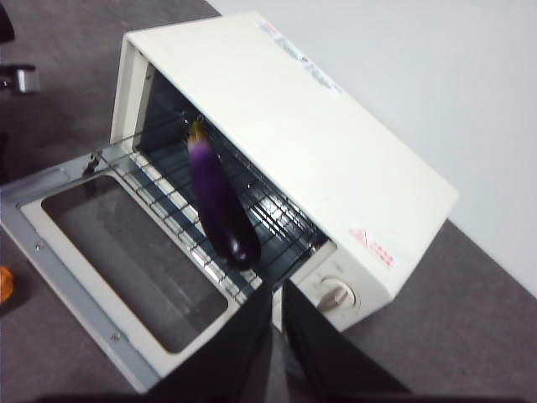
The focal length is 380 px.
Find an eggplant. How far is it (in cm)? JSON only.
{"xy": [228, 228], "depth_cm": 40.6}
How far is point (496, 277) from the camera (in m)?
0.720
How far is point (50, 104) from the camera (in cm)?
54.1
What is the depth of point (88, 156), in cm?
46.2
